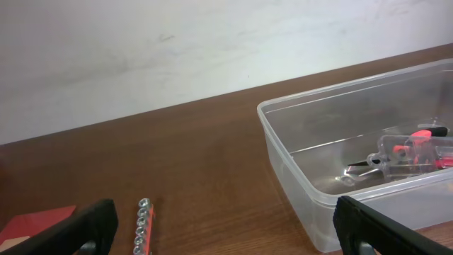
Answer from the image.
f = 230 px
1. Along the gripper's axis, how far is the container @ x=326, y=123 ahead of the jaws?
251 mm
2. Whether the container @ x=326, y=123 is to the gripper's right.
yes
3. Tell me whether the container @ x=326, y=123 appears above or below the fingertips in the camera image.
above
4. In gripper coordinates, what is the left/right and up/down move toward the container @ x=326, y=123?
154 mm right; 78 mm down
